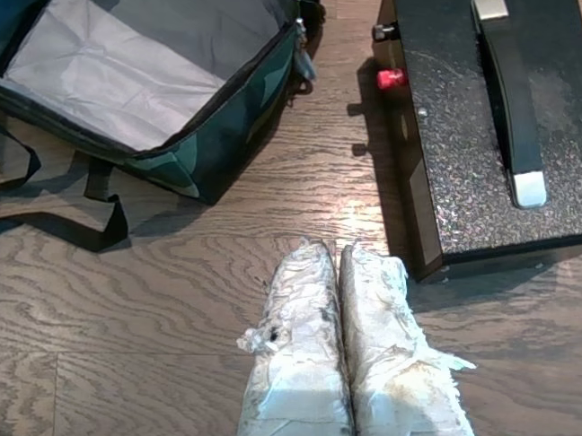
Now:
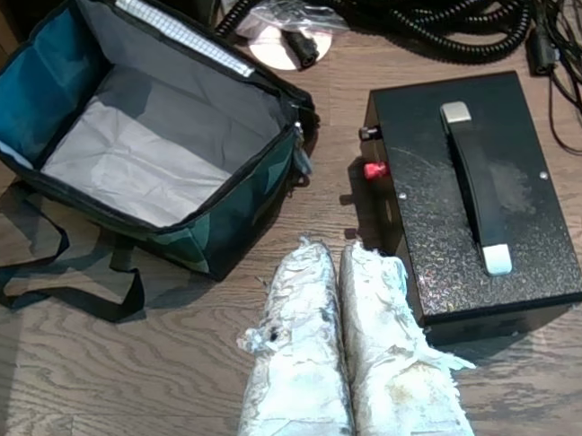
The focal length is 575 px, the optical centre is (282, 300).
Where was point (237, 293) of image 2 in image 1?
[232, 219]
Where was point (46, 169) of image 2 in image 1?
[9, 73]
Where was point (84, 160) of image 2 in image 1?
[53, 62]
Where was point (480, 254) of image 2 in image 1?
[510, 182]
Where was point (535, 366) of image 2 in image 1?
[558, 301]
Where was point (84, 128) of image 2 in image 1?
[50, 23]
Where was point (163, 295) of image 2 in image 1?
[150, 221]
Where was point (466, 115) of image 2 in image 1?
[502, 10]
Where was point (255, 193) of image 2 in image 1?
[250, 107]
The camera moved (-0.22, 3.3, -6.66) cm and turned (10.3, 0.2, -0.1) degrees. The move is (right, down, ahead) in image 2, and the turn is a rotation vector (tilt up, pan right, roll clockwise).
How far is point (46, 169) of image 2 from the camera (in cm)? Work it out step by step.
In image 1: (9, 73)
Lens distortion: small
With the camera's turn undone = (9, 73) rotated by (-10.3, -0.2, 0.1) degrees = (21, 185)
Parallax in x = 21 - 46 = -25 px
Pixels from centre = 21 - 282 = -261 px
Depth = (focal length * move right - pixels from centre * move ahead) / parallax = (575 * (-0.22) - (-261) * (-6.66)) / (-25) = (-126.5 - 1738.26) / (-25) = -1864.76 / (-25) = 74.6 cm
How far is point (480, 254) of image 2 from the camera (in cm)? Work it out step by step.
In image 1: (510, 182)
Lens distortion: small
With the camera's turn undone = (510, 182) rotated by (-10.3, -0.2, 0.1) degrees = (503, 287)
Parallax in y = 287 - 254 = 33 px
Pixels from centre = 287 - 300 = -13 px
Depth = (focal length * move down - pixels from centre * move ahead) / parallax = (575 * 3.3 - (-13) * (-6.66)) / 33 = (1897.5 - 86.58) / 33 = 1810.92 / 33 = 54.9 cm
